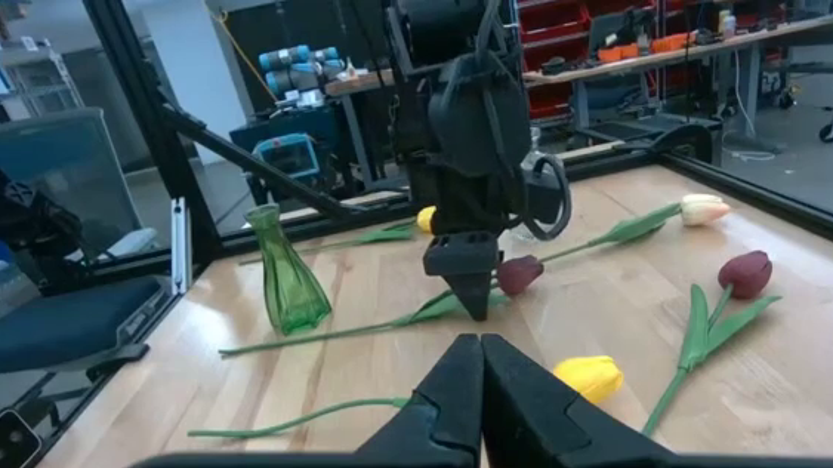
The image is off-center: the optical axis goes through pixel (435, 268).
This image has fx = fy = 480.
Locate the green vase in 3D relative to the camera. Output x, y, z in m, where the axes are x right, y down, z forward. (-0.147, 0.030, 0.495)
